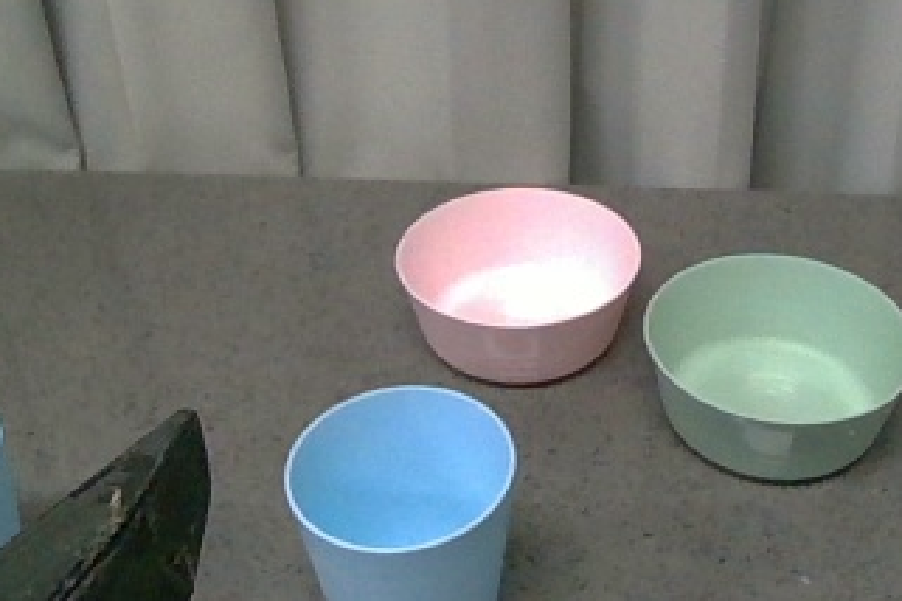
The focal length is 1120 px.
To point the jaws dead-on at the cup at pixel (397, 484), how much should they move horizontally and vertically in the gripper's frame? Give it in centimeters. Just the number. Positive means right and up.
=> [-6.7, -23.4]
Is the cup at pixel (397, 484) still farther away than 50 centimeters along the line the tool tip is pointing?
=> no
